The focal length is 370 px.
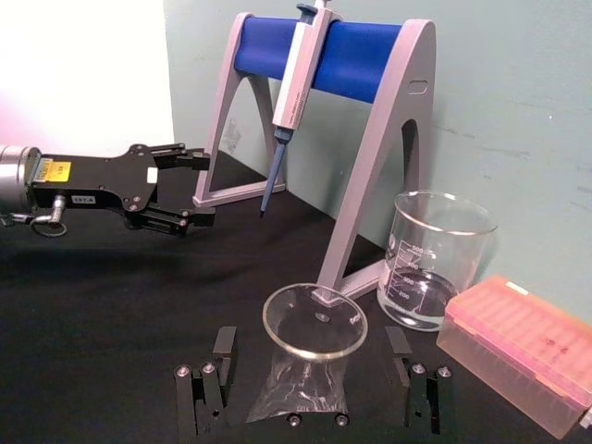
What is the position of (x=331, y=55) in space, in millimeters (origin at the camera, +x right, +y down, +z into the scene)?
(38, -168, 364)

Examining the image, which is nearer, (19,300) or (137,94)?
(19,300)

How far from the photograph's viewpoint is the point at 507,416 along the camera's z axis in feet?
0.939

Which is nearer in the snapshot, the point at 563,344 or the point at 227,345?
the point at 227,345

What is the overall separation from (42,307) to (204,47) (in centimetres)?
64.0

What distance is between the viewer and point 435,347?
34.6cm

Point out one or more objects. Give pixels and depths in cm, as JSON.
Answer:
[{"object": "flask", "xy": [302, 379], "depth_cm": 15.3}]

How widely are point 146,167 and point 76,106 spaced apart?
73.0cm

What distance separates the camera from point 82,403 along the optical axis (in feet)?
0.868

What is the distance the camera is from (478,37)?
0.343m

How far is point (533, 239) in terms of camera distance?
34.6 cm

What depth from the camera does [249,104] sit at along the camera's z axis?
0.699 meters

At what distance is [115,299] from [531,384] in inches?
14.87

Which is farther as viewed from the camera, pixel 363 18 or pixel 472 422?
pixel 363 18

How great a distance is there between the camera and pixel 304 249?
0.480m

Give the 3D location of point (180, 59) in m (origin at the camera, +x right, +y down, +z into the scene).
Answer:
(-0.279, -0.403, 0.897)

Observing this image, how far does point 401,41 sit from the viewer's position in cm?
29.8

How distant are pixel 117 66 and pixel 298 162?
0.612 meters
